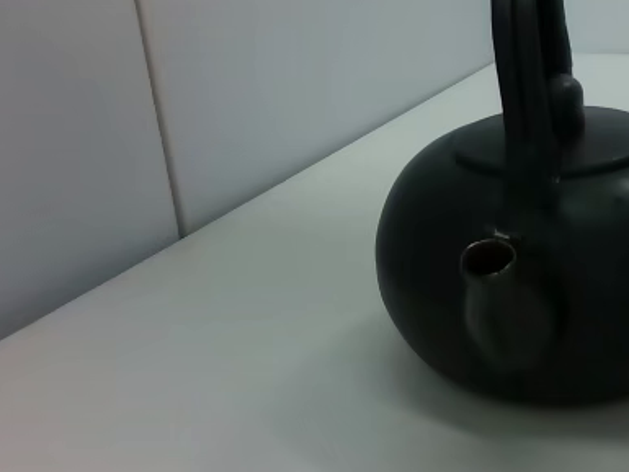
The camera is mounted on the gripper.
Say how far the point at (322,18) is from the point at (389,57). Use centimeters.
8.4 centimeters or so.
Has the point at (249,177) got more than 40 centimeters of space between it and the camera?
Yes
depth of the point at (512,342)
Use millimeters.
Estimated at 316 millimeters.
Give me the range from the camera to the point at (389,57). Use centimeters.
68.5 centimeters from the camera.
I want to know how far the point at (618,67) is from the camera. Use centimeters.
It's roughly 75.2 centimeters from the lens.
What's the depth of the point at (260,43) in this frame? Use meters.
0.575 meters or so.
